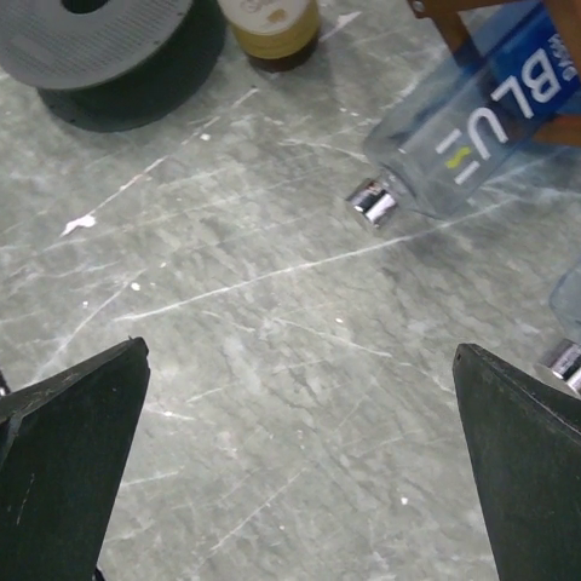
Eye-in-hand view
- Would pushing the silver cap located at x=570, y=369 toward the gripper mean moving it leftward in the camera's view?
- Yes
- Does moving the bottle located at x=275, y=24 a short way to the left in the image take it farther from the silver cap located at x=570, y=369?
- Yes
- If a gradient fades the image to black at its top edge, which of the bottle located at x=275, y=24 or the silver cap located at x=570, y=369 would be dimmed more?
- The bottle
